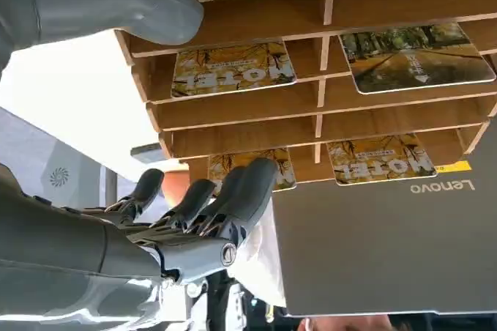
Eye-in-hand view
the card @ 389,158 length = 53 millimetres.
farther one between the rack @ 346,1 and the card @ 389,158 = The card.
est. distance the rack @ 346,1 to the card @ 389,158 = 91 millimetres.
